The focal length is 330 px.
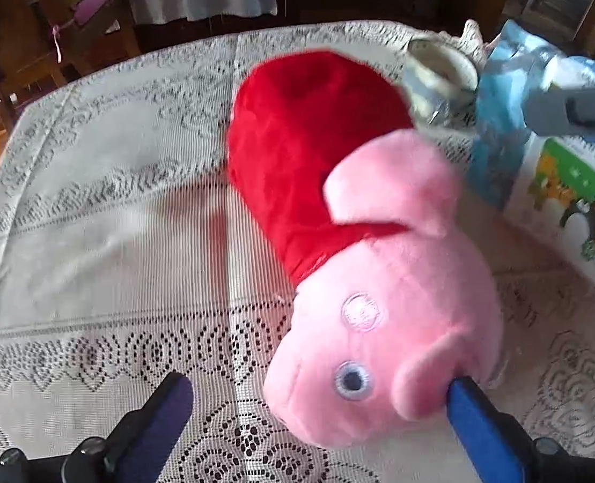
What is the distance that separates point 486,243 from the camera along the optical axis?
0.206 meters

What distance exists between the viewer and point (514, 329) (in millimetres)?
175

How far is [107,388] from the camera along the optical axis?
158 mm

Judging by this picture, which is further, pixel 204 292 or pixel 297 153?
pixel 204 292

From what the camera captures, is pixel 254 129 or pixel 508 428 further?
pixel 254 129

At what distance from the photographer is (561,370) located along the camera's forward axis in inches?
6.25

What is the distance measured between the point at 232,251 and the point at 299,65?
0.379 feet

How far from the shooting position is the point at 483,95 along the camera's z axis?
23.7 cm

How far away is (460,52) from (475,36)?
0.123 meters

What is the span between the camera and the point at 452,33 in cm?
136.4

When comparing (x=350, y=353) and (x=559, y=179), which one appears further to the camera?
(x=559, y=179)

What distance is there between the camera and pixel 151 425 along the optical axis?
3.03 inches

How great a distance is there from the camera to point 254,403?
15.8cm

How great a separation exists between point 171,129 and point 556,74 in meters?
0.371

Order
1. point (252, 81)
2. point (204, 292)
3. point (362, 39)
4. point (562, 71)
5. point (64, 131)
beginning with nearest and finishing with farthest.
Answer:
point (252, 81) < point (204, 292) < point (562, 71) < point (64, 131) < point (362, 39)

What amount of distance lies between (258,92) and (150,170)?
132 millimetres

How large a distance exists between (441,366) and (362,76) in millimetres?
136

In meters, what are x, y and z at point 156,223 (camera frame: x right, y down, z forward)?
(-0.097, -0.015, 0.213)

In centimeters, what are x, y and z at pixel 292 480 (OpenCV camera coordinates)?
(-0.5, 12.1, 13.6)

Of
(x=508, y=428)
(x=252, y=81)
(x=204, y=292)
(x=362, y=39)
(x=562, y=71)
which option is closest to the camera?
(x=508, y=428)

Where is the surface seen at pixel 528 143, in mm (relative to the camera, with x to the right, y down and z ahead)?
(189, -90, 219)

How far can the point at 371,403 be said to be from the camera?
105mm
